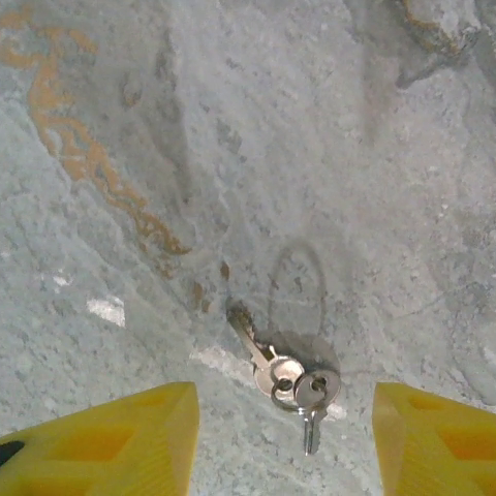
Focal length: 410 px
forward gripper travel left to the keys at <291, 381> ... 1.9 cm
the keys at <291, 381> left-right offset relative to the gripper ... Right 0.4 cm
